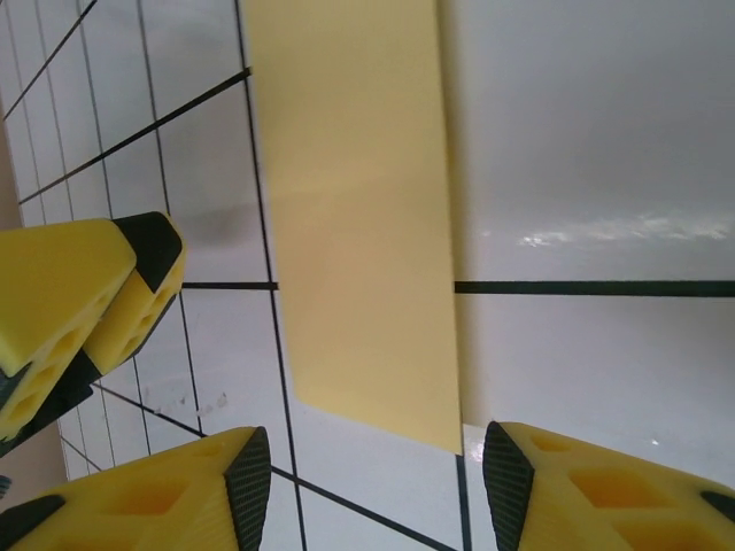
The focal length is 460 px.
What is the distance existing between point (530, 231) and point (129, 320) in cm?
13.7

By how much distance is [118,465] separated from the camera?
17.20 inches

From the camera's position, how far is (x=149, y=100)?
0.280 m

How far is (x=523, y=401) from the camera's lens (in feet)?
0.460

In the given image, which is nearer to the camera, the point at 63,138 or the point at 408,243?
the point at 408,243

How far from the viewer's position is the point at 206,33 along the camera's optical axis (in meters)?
0.227

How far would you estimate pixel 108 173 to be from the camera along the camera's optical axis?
34.3 cm

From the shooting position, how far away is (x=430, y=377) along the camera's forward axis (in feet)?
0.536

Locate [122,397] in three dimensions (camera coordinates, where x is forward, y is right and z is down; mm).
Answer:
(400, -218, 104)

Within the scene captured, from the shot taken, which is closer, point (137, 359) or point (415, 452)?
point (415, 452)

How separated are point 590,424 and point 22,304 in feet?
0.492

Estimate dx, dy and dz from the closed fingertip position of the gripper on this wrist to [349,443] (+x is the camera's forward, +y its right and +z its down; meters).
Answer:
(0.106, -0.010, 0.037)

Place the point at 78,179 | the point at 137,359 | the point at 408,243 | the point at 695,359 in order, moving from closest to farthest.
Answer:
the point at 695,359 → the point at 408,243 → the point at 137,359 → the point at 78,179

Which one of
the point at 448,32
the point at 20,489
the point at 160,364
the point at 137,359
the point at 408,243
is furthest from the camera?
the point at 20,489

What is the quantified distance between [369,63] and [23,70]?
0.477 meters

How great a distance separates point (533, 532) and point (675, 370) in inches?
2.73

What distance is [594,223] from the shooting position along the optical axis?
119 millimetres

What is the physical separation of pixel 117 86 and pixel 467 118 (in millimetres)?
277

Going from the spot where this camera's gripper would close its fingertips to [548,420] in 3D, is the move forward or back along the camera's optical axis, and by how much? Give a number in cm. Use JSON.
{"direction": "forward", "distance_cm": 4.3}

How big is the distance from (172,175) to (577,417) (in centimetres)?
25.1

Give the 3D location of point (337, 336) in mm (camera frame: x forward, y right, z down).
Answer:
(194, -13, 24)

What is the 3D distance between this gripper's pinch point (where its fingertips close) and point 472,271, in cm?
7.2

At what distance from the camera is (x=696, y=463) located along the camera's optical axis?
4.37 inches

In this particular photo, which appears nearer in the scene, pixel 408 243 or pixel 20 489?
pixel 408 243

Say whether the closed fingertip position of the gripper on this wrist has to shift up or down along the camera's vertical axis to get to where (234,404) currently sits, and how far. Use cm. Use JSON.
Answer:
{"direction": "down", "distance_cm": 3.8}

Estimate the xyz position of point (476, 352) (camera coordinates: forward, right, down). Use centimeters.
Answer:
(14.9, 3.6, 2.4)

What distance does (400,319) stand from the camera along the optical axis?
0.555 feet
